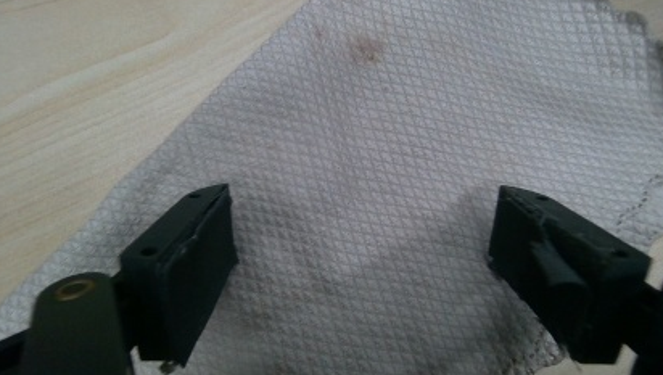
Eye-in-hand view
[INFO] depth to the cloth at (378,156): 10.8 cm
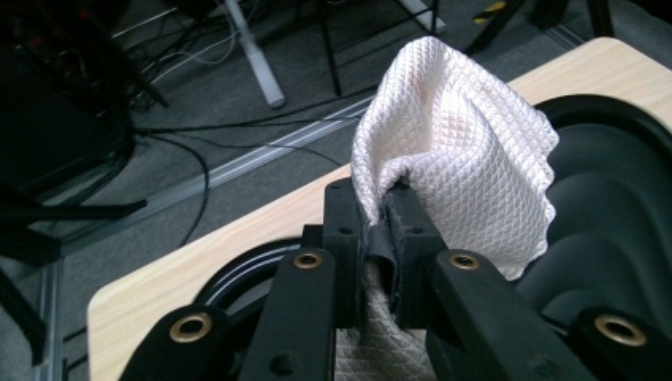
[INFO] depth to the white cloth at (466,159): 10.1 cm
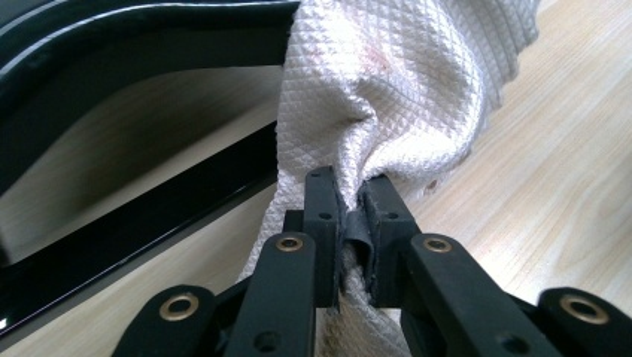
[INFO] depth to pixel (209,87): 21.3 cm
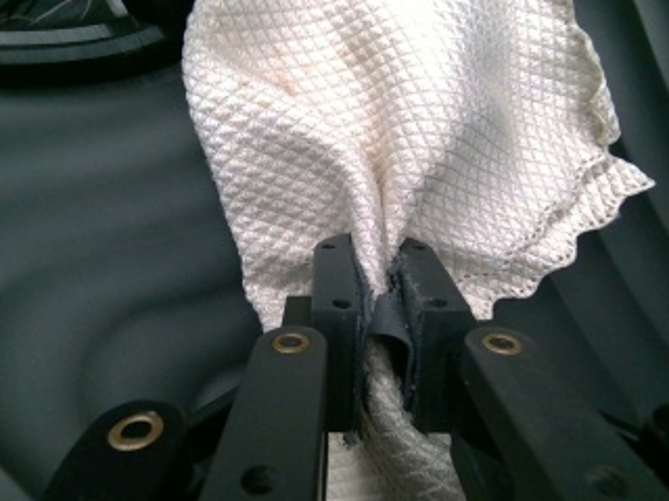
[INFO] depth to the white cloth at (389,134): 10.1 cm
